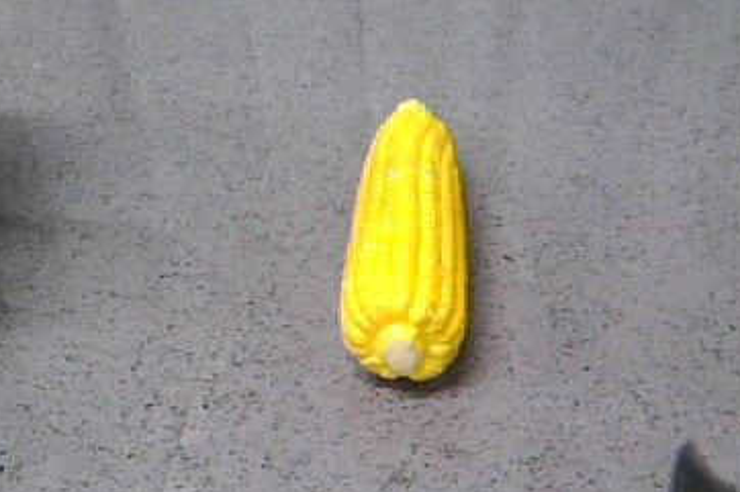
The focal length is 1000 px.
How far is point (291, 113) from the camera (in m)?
0.554
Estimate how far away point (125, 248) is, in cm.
46.6
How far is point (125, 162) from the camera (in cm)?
52.0
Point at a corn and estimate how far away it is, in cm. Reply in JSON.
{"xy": [407, 241], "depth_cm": 39.1}
